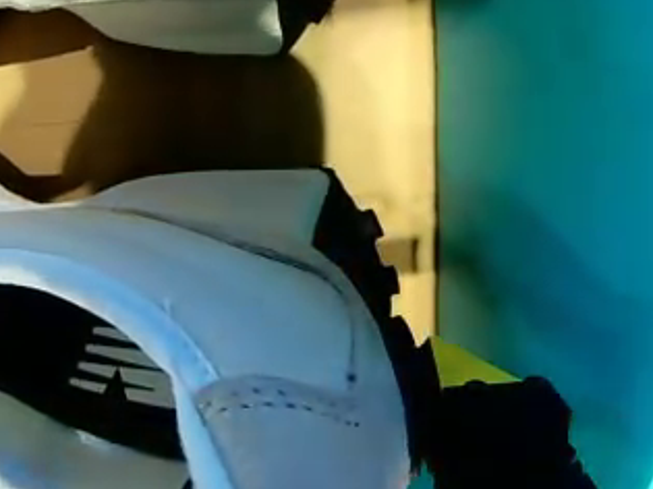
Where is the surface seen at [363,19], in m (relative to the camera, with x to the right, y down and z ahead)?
(0.013, -0.088, 0.156)

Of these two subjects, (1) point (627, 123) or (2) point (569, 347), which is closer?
(1) point (627, 123)

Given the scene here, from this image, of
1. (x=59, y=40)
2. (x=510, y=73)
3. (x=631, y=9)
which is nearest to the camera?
(x=631, y=9)

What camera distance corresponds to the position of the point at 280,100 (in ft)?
0.530

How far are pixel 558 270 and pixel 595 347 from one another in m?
0.024

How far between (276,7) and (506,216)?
98 millimetres

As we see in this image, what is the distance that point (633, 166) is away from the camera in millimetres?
72

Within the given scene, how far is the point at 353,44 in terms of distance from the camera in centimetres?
15.8

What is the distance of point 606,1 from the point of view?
6.8 cm

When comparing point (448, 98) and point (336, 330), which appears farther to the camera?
point (448, 98)

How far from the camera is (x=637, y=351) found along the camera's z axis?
0.246ft

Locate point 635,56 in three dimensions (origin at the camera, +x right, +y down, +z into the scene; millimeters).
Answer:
(60, -35, 65)

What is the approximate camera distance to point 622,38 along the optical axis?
67 millimetres

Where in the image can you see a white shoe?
(144, 351)

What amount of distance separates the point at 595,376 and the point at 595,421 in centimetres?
1.3

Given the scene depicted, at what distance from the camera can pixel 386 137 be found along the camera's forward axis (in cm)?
17.0

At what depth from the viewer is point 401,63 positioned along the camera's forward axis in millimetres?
162

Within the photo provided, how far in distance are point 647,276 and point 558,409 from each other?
0.032 meters
